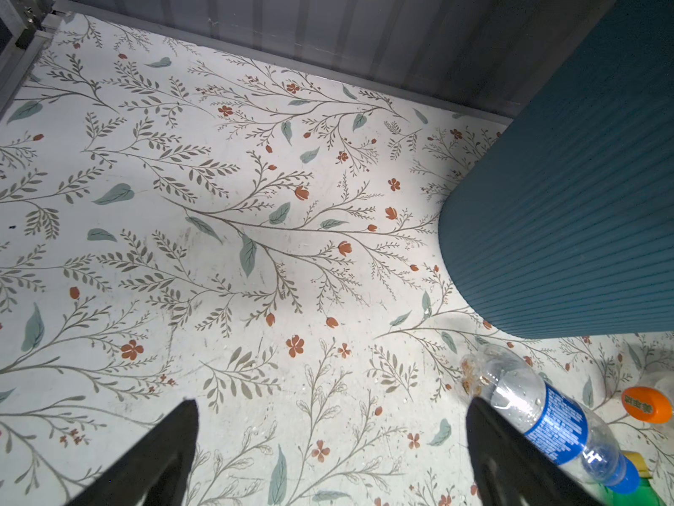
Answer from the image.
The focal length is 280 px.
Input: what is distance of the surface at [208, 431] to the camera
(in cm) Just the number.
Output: 21.3
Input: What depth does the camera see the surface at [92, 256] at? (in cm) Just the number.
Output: 23.4
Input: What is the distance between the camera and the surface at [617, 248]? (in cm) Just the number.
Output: 17.7
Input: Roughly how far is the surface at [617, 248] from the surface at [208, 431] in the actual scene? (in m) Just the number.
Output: 0.300
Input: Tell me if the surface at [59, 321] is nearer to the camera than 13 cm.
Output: no
